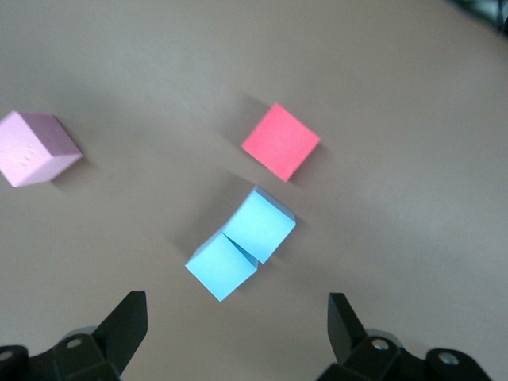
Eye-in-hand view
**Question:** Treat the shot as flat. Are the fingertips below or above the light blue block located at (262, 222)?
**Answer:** Below.

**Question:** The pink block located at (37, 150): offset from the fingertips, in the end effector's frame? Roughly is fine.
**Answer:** 23 centimeters to the left, then 9 centimeters up, then 18 centimeters forward.

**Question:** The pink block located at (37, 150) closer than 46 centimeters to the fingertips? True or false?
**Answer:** True.

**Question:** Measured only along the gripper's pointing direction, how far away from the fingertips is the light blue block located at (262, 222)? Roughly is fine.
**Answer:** Approximately 18 centimeters.

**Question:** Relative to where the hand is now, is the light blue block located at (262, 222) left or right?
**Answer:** Right.

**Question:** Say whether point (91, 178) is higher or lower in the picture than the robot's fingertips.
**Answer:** Higher.

